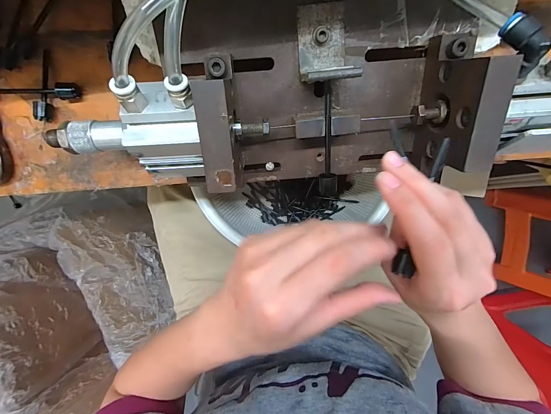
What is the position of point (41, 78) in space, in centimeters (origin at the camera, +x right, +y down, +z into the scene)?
(-21.8, -12.0, 25.4)

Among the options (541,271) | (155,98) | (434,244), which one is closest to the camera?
(434,244)

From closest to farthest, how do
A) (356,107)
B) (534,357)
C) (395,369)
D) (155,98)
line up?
(155,98)
(356,107)
(395,369)
(534,357)

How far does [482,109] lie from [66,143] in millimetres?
281

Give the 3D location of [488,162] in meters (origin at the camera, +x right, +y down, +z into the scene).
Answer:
(0.145, -0.030, 0.185)

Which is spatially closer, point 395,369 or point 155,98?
point 155,98

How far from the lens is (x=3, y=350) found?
1.930ft

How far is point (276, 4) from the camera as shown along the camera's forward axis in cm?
20.1

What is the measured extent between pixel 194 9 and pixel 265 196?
38.6 cm

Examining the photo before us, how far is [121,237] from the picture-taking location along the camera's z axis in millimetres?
570

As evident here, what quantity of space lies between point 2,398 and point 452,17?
98.1 cm

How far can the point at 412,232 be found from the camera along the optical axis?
0.151 metres

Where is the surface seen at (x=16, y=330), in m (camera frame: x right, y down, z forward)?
(-0.582, 0.278, 0.614)

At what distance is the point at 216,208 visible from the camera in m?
0.474

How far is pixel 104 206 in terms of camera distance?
2.247 ft

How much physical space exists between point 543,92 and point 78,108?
1.241ft

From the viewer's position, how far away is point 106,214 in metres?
0.625

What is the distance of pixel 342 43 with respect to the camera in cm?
20.8

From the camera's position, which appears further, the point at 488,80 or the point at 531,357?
the point at 531,357

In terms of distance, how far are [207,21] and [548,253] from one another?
1469mm

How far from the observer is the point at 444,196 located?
15.9 centimetres

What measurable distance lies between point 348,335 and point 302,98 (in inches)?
11.61

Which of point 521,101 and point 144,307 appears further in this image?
point 144,307
